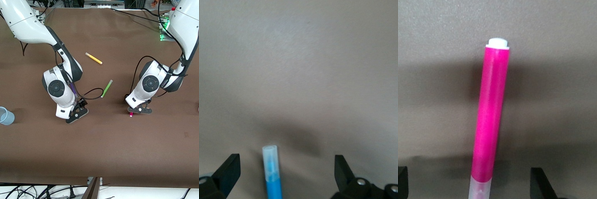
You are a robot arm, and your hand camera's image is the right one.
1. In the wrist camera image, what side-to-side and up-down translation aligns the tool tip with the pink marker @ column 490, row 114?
Centering the claw on the pink marker @ column 490, row 114 means moving it 1.4 cm to the right and 4.8 cm up.
